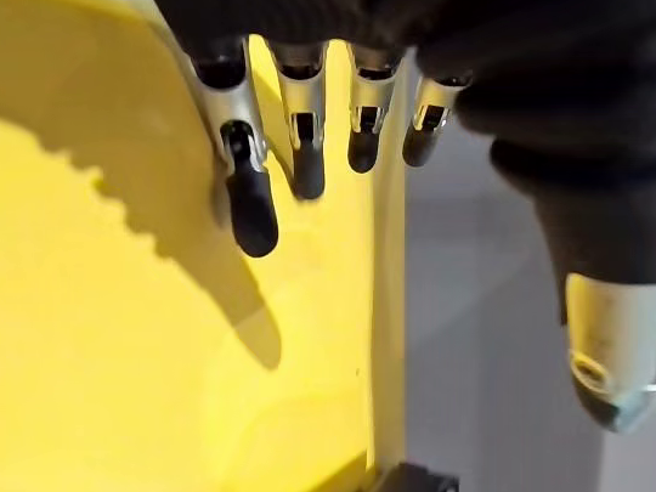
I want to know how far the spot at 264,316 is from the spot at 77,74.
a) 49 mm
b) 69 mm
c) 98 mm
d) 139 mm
c) 98 mm

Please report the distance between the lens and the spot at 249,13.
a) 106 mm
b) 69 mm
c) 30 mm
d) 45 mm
b) 69 mm

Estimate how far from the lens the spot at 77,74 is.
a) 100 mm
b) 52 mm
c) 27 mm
a) 100 mm

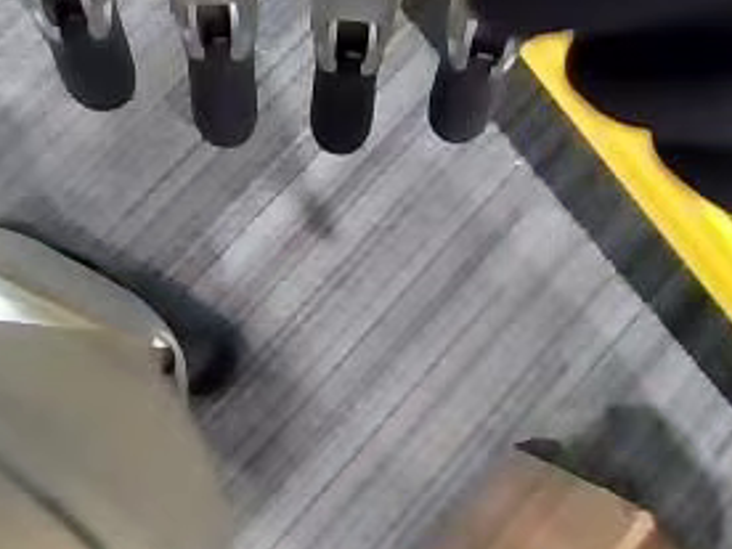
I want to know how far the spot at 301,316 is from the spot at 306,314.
5 mm

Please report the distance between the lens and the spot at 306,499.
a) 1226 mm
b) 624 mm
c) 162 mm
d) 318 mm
b) 624 mm

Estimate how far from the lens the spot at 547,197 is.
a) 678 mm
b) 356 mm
a) 678 mm

